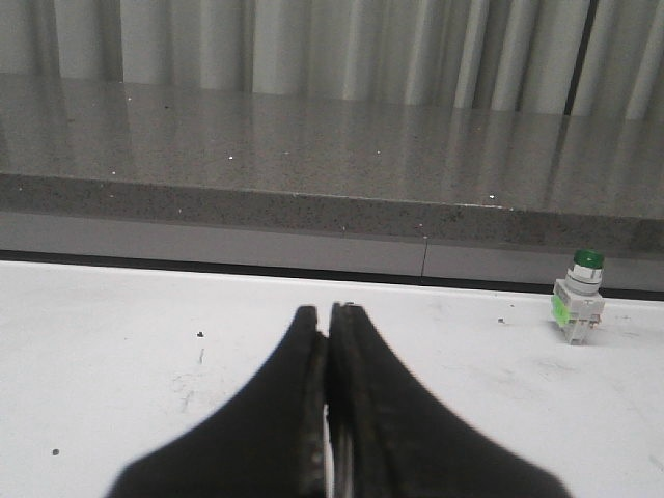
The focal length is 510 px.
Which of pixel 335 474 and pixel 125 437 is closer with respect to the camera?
pixel 335 474

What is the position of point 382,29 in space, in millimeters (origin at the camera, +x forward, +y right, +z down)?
(1081, 105, -415)

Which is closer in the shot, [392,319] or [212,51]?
[392,319]

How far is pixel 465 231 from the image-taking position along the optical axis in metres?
0.518

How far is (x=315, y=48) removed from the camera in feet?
3.667

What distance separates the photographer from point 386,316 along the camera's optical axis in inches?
19.10

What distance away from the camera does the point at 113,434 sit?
0.331 meters

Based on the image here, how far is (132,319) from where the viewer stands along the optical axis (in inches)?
17.85

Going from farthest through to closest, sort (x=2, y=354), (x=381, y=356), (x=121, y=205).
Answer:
(x=121, y=205)
(x=2, y=354)
(x=381, y=356)

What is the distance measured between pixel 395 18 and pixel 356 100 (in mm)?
184

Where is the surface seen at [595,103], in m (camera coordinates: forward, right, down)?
(1.110, 0.567, -0.266)

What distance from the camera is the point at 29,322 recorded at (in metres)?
0.439

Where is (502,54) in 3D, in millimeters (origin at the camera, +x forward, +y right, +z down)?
(1071, 355, -359)

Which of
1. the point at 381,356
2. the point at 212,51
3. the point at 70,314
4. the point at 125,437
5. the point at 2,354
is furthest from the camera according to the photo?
the point at 212,51

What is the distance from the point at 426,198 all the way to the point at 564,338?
18.2 centimetres

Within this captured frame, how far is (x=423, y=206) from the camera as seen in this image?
508mm

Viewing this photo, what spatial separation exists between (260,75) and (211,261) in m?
0.656

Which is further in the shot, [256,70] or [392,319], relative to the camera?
[256,70]

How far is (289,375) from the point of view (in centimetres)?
8.7

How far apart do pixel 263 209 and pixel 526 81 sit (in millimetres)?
829

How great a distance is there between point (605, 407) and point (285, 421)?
397 millimetres

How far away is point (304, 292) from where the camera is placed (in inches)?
20.40

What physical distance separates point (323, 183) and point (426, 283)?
15.7cm
